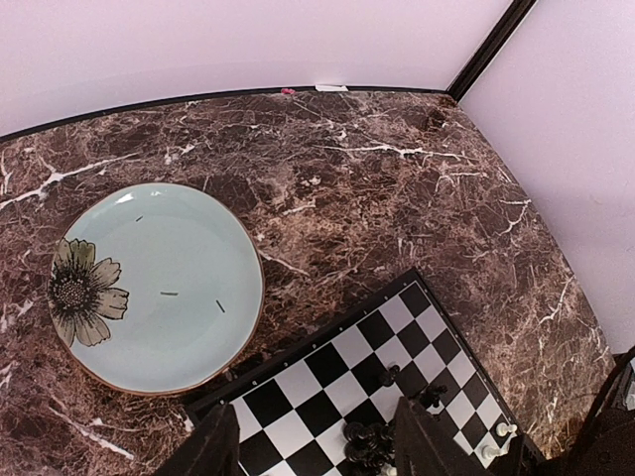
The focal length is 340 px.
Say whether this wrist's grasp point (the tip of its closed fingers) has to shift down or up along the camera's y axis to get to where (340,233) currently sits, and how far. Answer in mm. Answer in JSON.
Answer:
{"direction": "up", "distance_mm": 61}

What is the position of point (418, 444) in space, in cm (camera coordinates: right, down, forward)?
(2.5, 4.7, 6.6)

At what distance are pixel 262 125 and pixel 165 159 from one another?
0.14 m

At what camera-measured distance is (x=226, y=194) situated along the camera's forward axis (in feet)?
1.19

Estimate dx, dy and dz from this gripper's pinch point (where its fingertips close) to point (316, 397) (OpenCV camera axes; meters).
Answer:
(0.004, 0.081, 0.178)

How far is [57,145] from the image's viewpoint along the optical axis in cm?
31.9

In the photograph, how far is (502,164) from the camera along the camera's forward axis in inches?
23.91

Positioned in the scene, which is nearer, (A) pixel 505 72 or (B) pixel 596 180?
(B) pixel 596 180

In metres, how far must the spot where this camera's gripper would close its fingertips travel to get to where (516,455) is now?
0.20

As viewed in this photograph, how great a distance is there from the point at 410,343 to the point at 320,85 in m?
0.44

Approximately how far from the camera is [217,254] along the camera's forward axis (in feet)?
1.03

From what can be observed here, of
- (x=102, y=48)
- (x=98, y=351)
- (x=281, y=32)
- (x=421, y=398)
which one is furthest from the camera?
(x=281, y=32)

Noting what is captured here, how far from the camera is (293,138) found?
0.44 m

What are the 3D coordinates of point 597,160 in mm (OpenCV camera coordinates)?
(561, -154, 484)

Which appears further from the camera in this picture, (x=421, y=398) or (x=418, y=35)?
(x=418, y=35)

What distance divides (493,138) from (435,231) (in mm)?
424

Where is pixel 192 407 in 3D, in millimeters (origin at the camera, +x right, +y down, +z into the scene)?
(-92, 133, 238)

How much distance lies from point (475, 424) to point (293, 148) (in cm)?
39.5

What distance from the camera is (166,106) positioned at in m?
0.40

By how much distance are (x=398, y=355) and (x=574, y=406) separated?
35.8cm

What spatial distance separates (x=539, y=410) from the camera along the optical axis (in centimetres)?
34.9

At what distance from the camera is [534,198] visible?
2.076 feet

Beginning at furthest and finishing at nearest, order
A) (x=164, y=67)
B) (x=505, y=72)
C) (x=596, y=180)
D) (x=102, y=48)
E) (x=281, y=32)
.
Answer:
(x=505, y=72) > (x=596, y=180) > (x=281, y=32) > (x=164, y=67) > (x=102, y=48)

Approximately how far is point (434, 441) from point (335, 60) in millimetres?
569

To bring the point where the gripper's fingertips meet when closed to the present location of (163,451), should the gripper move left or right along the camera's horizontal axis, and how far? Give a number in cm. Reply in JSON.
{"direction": "left", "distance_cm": 12.1}

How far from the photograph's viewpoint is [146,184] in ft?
1.01
